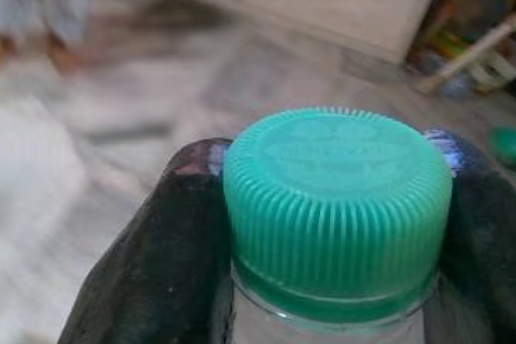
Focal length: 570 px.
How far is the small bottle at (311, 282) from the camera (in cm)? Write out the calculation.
Real size ≈ 2.5 cm
Edges: (237, 282), (431, 284)
Size in the image = √((431 - 237)² + (284 - 282)²) = 194 px
Distance = focal length · real size / size in the image = 570 · 2.5 / 194 = 7.3 cm
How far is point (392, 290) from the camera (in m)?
0.068
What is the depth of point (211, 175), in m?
0.077
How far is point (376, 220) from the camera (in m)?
0.064
